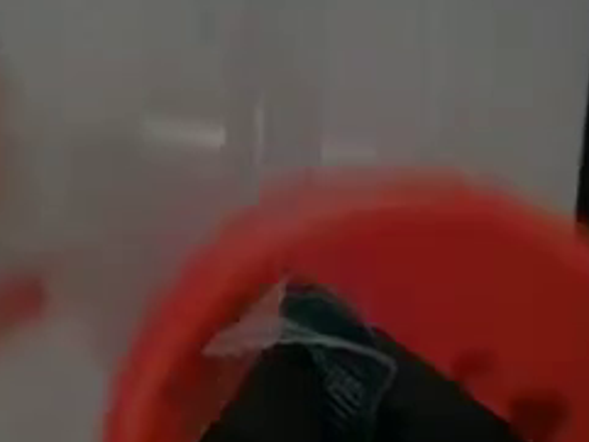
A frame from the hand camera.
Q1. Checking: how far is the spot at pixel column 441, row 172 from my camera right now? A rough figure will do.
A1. about 31 cm

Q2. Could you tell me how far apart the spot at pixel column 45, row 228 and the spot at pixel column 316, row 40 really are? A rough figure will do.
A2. about 12 cm

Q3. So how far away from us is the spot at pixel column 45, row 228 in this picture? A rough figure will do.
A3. about 28 cm

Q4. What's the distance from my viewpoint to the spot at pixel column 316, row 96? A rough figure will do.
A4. about 30 cm

